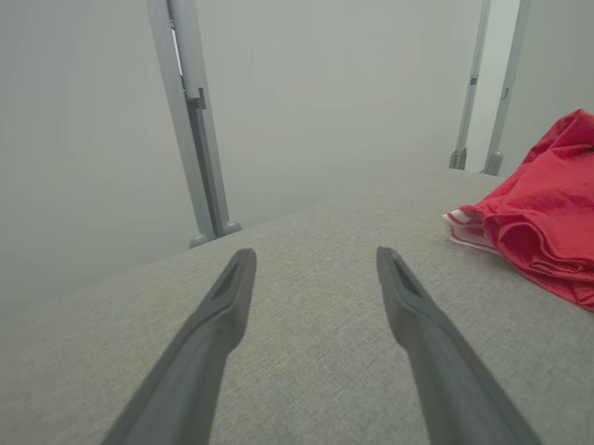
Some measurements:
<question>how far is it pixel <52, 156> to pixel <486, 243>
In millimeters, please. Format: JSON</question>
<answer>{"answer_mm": 549}</answer>
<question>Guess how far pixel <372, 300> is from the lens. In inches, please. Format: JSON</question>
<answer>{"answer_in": 8.4}</answer>
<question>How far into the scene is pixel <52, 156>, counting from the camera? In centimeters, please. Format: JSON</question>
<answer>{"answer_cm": 43.8}</answer>
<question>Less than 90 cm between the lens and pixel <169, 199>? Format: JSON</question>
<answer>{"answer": true}</answer>
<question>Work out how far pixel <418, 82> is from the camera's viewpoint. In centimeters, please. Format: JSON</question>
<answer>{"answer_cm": 84.9}</answer>
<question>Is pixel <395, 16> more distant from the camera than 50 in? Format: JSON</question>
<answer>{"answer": false}</answer>
